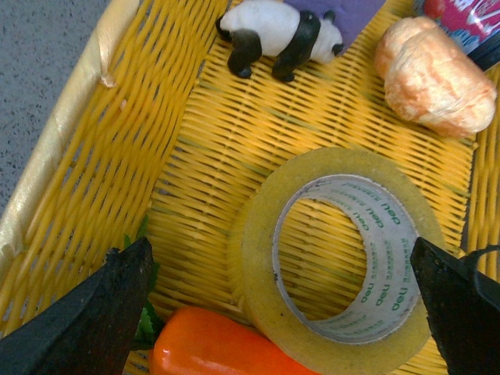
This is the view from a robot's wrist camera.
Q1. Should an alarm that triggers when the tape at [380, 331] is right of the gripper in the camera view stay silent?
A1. no

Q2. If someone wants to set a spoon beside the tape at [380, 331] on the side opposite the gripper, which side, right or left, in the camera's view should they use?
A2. right

